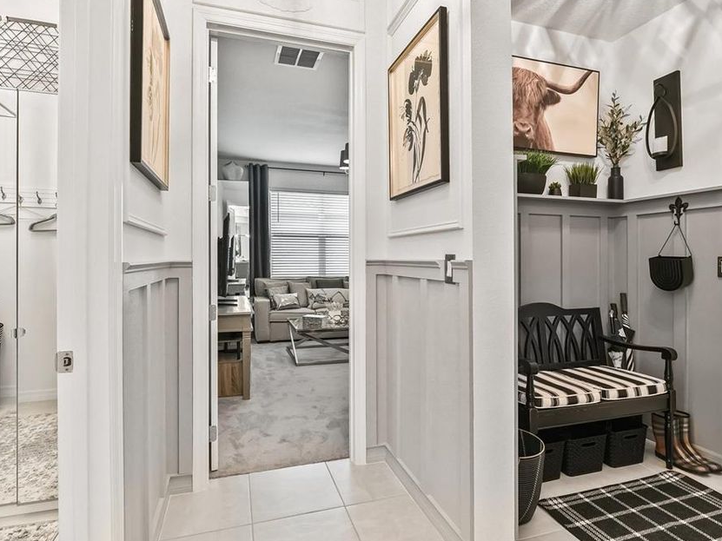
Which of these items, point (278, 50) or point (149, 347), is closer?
point (149, 347)

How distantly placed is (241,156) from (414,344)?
535 centimetres

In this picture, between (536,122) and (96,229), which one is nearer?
(96,229)

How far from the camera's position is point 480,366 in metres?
1.53

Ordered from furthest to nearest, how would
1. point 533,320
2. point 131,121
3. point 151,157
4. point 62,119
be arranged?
point 533,320 → point 151,157 → point 131,121 → point 62,119

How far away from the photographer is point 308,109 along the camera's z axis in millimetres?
4489

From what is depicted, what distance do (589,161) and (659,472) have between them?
192 cm

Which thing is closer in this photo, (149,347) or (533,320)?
(149,347)

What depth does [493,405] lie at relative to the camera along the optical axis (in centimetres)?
155

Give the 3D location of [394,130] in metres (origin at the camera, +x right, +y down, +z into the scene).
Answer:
(0.18, -0.77, 2.22)

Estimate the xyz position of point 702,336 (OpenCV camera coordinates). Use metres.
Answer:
(1.95, 0.38, 2.38)

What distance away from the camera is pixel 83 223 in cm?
105

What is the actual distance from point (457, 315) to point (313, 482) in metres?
1.24

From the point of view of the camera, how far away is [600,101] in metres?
2.81

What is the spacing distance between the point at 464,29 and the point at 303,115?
11.1 ft

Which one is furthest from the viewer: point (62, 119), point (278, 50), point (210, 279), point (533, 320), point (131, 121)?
point (278, 50)

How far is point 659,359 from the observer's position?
103 inches

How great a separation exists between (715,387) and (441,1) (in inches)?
98.3

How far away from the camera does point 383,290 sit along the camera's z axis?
2.35 m

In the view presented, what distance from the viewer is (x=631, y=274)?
2733mm

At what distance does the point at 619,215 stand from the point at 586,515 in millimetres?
1883

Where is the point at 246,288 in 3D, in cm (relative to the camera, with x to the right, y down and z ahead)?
(-171, 27, 600)

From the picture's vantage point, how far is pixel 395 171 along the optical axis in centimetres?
221
